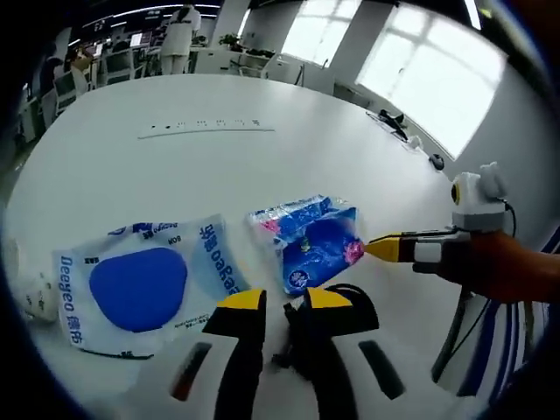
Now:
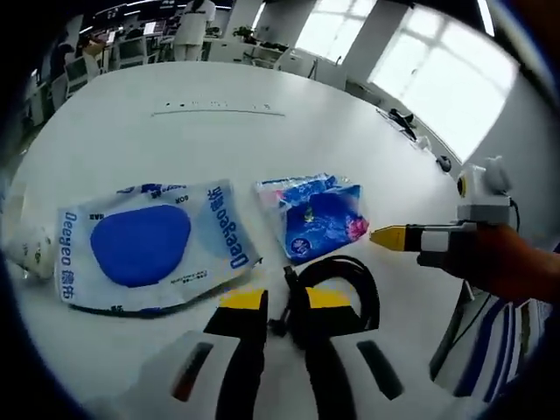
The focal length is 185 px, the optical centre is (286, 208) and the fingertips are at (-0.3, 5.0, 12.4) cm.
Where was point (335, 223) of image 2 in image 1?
[332, 248]
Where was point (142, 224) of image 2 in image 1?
[138, 269]
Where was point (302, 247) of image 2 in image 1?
[300, 279]
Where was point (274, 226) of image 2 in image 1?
[270, 260]
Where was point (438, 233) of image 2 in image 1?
[431, 244]
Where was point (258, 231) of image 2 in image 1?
[254, 269]
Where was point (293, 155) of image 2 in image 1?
[285, 176]
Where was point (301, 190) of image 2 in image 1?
[296, 217]
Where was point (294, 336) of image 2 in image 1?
[296, 365]
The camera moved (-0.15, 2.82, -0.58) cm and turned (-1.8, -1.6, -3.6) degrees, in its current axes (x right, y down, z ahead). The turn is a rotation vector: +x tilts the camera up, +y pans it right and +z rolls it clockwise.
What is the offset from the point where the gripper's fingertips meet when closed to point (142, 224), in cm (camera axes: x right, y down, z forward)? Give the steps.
Match in image 1: (138, 269)
Lens distortion: too large to triangulate
Depth: about 13.1 cm
Right of the camera: about -13.2 cm
Down from the camera: about 1.5 cm
Offset = (right, down, depth) - fingertips = (-13.2, 1.5, 13.1) - (-0.3, 5.0, 12.4) = (-12.9, -3.5, 0.7) cm
Between the fingers? no
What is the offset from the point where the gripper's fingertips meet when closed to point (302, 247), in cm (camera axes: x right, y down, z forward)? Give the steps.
Match in image 1: (300, 279)
Lens distortion: too large to triangulate
Depth: about 18.6 cm
Right of the camera = (x - centre x) * depth / focal length = (302 - 286) * 18.6 / 185 = 1.6 cm
Down from the camera = (y - centre y) * depth / focal length = (247 - 208) * 18.6 / 185 = 3.9 cm
Offset = (right, down, depth) - fingertips = (1.6, 3.9, 18.6) - (-0.3, 5.0, 12.4) = (1.9, -1.1, 6.2) cm
Between the fingers? no
